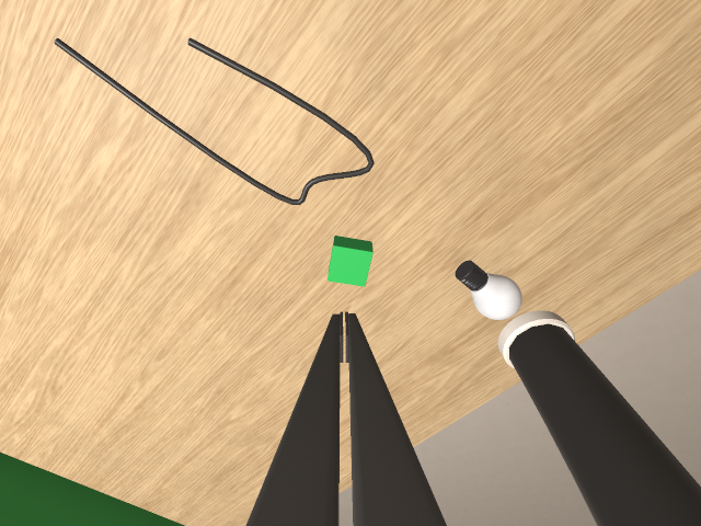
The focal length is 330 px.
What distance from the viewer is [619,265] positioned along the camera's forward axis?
0.396 m

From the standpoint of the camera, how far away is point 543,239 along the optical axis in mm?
380

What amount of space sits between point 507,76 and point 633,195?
0.635 ft

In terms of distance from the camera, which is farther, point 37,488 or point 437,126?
point 37,488

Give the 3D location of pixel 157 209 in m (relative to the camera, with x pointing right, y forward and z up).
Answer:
(-0.212, 0.366, 0.058)

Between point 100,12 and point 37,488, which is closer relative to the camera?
point 100,12

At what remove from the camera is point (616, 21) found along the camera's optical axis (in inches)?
11.24

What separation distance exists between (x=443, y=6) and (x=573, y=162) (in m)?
0.197

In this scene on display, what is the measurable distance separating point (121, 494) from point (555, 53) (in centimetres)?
93.3

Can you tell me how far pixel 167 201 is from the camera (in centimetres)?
36.1

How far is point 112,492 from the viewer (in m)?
0.624

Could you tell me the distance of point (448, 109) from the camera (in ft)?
1.043

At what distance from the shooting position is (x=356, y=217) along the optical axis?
1.211ft

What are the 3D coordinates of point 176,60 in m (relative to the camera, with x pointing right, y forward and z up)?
(-0.156, 0.301, 0.182)

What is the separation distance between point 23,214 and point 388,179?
0.403 m

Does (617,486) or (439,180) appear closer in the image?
(617,486)

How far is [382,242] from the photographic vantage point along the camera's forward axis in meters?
0.383

